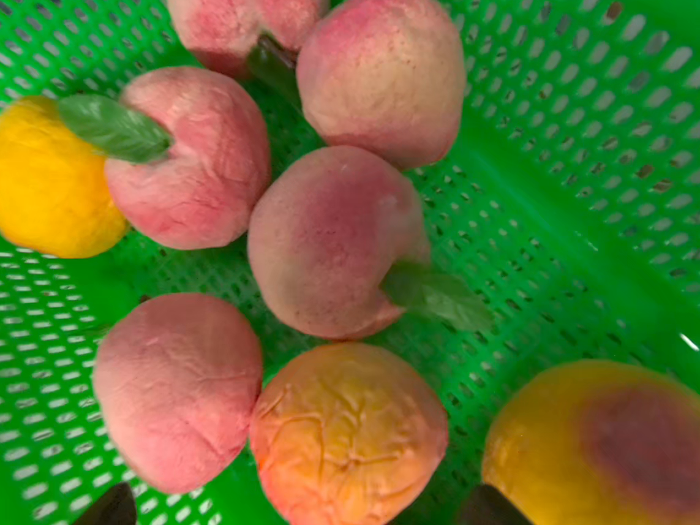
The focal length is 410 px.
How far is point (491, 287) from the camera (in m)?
0.187
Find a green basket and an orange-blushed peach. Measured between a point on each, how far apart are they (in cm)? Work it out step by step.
Green basket: at (689, 72), depth ~ 11.8 cm
Orange-blushed peach: at (346, 441), depth ~ 12.6 cm
Difference in the image plane ~ 14.1 cm
Depth difference = 12.6 - 11.8 = 0.8 cm
Distance = sqrt(difference in the image plane**2 + depth difference**2) = sqrt(14.1**2 + 0.8**2) = 14.1 cm
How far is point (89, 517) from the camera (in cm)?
8.1
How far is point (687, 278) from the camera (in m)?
0.157
